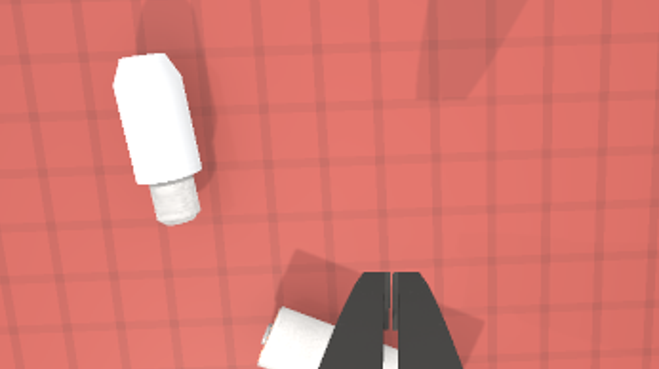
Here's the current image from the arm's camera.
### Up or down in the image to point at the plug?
up

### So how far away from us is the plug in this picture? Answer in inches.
about 5.8 inches

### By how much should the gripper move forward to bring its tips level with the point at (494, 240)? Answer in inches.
about 1.4 inches

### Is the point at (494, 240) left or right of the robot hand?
right

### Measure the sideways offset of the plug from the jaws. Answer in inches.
2.5 inches left

